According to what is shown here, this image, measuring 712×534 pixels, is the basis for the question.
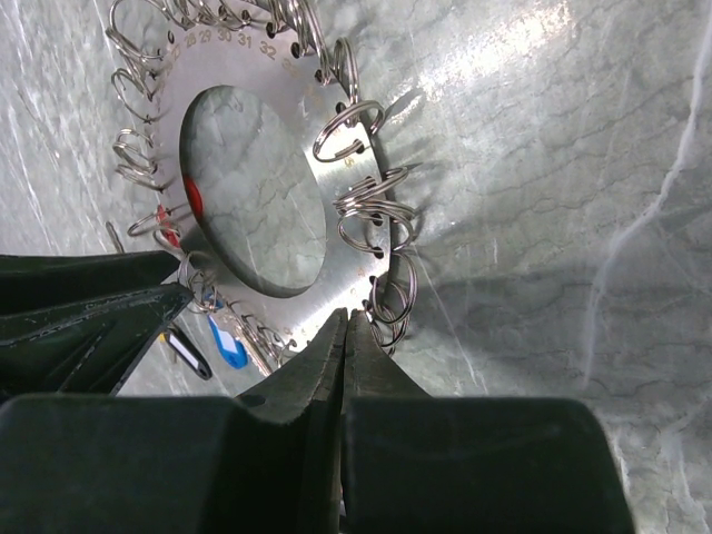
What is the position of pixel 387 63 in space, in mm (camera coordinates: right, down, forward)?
(6, -53, 115)

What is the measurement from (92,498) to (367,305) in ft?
0.418

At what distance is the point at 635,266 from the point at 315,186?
0.327ft

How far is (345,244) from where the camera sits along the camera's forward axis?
0.153m

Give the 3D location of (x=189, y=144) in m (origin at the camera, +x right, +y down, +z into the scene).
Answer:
(-0.078, -0.054, 0.194)

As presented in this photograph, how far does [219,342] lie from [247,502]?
227 millimetres

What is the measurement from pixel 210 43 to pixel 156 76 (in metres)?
0.045

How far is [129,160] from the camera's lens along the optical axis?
0.783ft

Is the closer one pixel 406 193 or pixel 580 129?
pixel 580 129

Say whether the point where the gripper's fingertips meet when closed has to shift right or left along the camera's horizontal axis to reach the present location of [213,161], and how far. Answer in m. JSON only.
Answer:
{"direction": "left", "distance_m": 0.060}

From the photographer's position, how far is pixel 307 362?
9.7 cm

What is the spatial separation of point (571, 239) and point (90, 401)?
101 mm

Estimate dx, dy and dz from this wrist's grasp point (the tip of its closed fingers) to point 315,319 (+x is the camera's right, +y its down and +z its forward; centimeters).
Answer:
(-1.5, 0.4, 3.2)

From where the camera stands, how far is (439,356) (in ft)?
0.485

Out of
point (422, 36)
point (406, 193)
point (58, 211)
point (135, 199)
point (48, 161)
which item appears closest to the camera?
point (422, 36)

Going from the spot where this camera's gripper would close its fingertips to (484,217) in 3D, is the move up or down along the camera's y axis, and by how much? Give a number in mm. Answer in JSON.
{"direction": "up", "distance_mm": 31}

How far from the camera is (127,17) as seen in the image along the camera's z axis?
0.603ft

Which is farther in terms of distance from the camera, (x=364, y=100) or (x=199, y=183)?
(x=199, y=183)

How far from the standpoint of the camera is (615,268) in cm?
10.0

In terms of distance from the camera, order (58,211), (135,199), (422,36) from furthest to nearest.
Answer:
(58,211)
(135,199)
(422,36)

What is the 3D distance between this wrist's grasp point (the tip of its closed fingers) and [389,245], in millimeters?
30

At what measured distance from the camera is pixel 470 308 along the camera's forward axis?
131 mm

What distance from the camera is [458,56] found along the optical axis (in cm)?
10.2

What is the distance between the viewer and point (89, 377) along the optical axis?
203 mm

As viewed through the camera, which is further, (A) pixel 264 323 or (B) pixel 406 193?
(A) pixel 264 323

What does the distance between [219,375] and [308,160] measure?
19.1cm

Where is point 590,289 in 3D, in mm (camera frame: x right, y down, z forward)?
(55, 6, 106)
